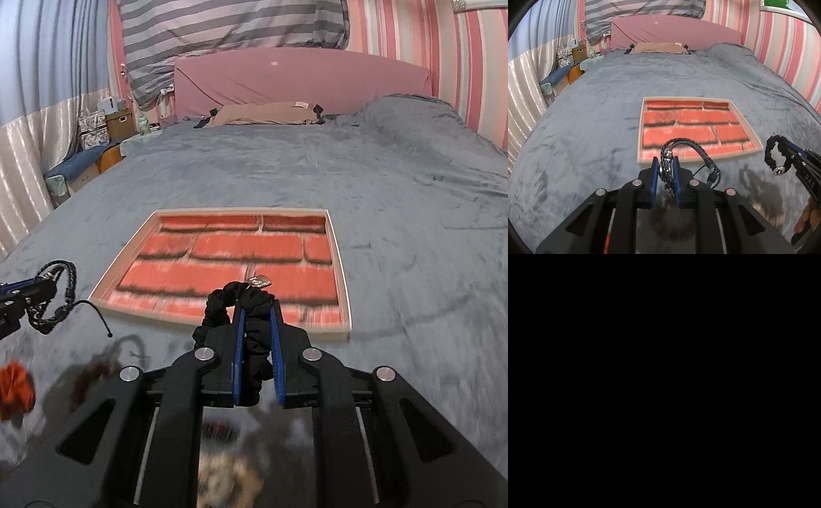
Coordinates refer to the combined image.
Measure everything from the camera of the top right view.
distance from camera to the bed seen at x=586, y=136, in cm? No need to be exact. 29cm
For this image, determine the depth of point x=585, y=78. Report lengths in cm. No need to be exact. 63cm
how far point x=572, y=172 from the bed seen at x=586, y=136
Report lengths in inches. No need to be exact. 4in
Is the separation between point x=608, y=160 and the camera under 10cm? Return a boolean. false
